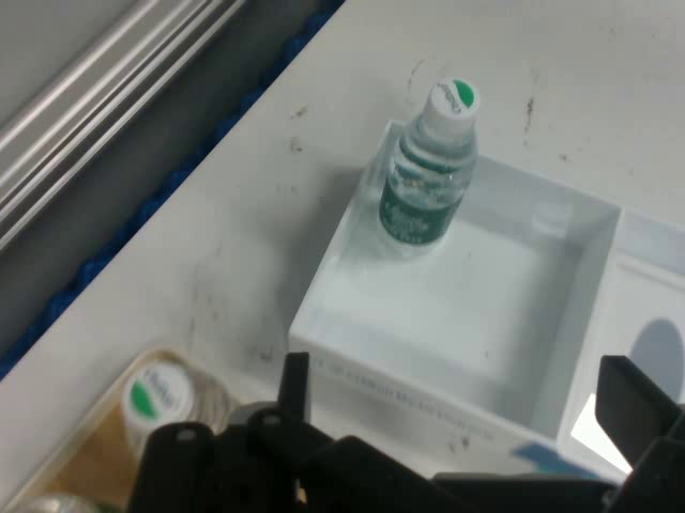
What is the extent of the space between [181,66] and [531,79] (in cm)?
38.0

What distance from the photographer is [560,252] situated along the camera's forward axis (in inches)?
22.48

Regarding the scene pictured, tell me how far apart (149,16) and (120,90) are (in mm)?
92

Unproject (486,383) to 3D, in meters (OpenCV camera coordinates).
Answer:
(0.115, 0.102, 0.521)

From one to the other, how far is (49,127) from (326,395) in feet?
1.25

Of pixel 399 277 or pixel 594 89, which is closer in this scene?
pixel 399 277

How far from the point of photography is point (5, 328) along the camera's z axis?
0.72 meters

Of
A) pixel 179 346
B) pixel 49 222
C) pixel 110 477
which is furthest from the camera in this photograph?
pixel 49 222

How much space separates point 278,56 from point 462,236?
0.48m

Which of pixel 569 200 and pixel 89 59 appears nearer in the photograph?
pixel 569 200

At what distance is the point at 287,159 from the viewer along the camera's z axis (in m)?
0.60

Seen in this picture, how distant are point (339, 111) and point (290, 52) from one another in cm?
32.1

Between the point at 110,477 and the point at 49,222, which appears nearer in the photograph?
the point at 110,477

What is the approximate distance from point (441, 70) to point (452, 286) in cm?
23.3

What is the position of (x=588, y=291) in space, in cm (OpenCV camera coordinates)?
(19.8, 2.9, 52.6)

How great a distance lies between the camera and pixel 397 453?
49.5 cm

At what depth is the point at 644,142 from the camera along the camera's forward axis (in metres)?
0.62

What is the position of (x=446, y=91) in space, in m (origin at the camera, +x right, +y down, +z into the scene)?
(0.063, -0.101, 0.398)

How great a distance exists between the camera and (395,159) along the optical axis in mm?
459

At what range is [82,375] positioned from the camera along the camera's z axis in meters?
0.51

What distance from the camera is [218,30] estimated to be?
761 mm

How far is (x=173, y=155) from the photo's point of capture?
0.83m

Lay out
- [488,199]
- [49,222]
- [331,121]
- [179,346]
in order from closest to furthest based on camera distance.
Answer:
1. [179,346]
2. [488,199]
3. [331,121]
4. [49,222]
